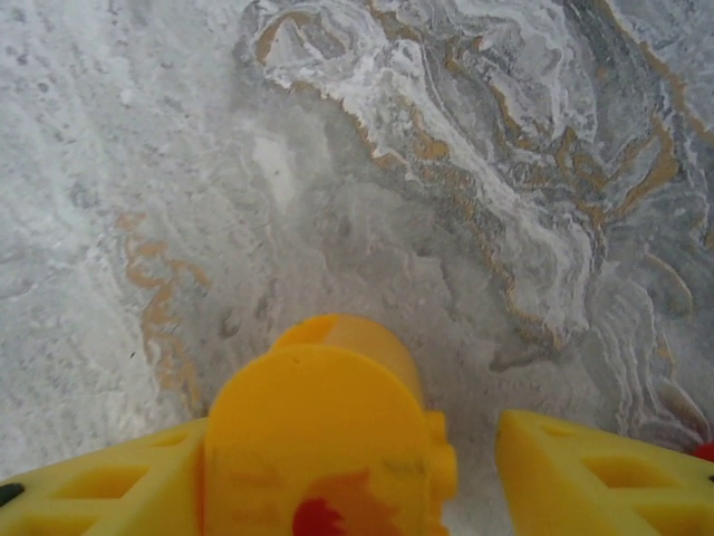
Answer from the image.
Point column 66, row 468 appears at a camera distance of 6.9 cm.
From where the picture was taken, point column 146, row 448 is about 7.5 cm away.
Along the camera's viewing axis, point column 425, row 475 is 6.5 cm out.
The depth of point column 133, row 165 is 10.3 cm.
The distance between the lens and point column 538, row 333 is 9.8 cm.
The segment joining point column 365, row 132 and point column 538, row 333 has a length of 6.0 cm.
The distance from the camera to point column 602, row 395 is 9.8 cm.
